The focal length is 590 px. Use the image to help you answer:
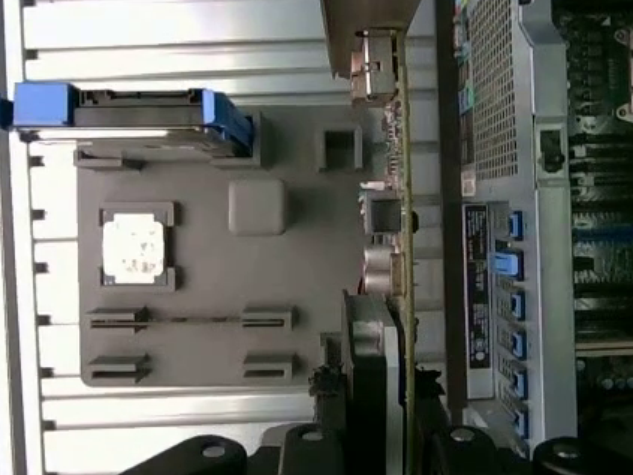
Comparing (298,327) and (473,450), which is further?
(298,327)

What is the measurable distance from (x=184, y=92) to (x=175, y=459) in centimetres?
22.2

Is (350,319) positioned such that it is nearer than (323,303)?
Yes

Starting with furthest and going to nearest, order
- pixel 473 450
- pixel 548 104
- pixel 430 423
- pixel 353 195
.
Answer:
pixel 353 195
pixel 548 104
pixel 430 423
pixel 473 450

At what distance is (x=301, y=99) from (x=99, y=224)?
0.173 meters

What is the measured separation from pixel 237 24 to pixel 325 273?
7.77 inches

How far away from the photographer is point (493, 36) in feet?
1.068

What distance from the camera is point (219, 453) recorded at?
102 millimetres

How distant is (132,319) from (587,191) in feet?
1.107

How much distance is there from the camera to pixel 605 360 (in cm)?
42.3

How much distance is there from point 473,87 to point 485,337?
0.179 m

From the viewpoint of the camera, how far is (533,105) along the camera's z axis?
26.9 centimetres

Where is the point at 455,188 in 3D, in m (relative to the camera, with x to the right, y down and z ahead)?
(0.101, -0.036, 0.422)

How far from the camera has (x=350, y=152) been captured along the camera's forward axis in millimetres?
409

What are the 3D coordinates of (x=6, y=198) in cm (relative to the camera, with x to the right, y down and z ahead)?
(-23.3, -3.0, 45.1)

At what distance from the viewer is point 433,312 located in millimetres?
444

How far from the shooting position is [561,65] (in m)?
0.267

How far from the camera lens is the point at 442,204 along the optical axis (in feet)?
1.400

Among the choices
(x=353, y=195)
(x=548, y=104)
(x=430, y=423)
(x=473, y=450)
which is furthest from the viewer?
(x=353, y=195)

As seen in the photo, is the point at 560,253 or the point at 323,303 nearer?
the point at 560,253

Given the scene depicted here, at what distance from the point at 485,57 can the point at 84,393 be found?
14.80 inches

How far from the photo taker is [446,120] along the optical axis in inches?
16.56

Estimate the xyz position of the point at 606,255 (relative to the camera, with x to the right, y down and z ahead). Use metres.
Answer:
(0.212, 0.013, 0.420)
